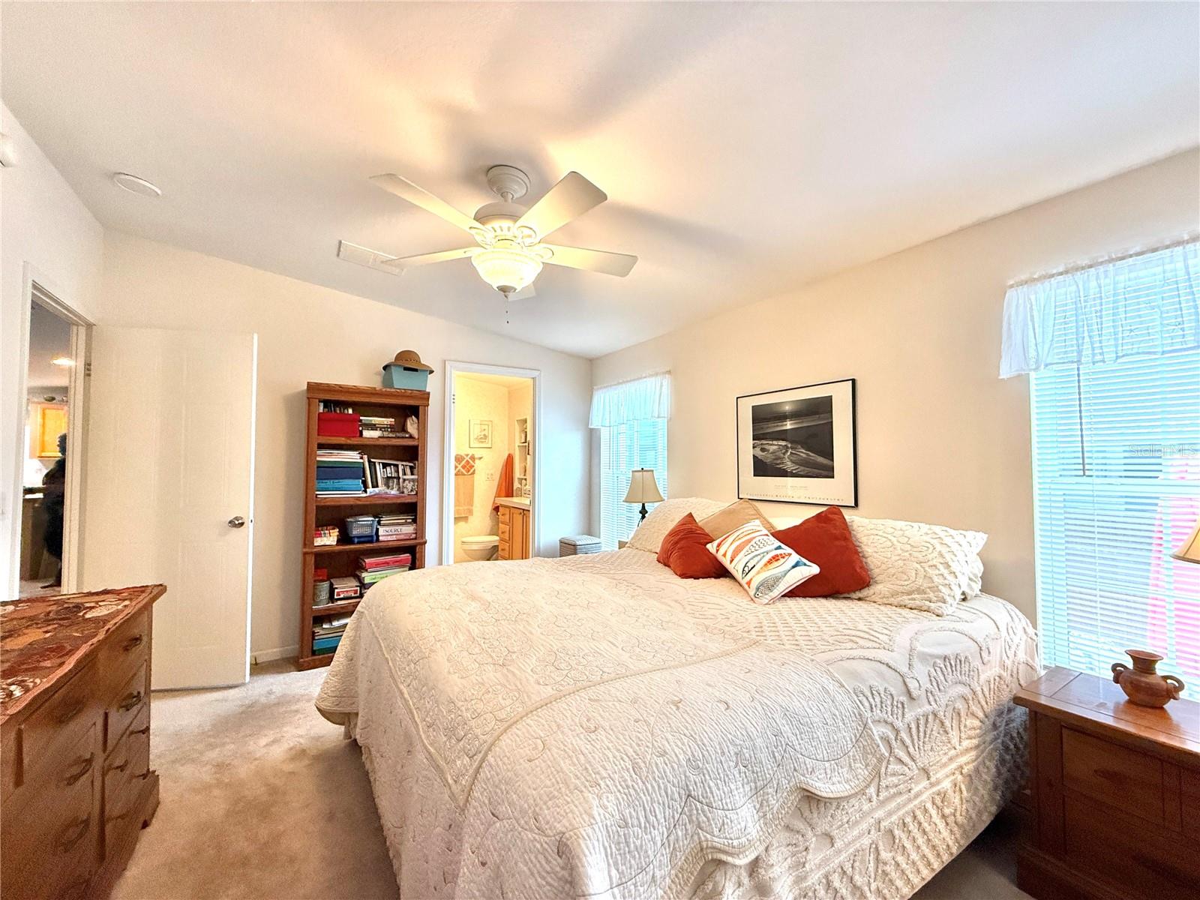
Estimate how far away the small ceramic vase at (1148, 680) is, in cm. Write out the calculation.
Edge pixels: (1125, 651), (1167, 704)
Real size ≈ 20.2 cm
Apparent size = sqrt((1167 - 1125)^2 + (704 - 651)^2) = 68 px
Focal length ≈ 490 px
Depth = focal length * real size / apparent size = 490 * 20.2 / 68 = 145.6 cm
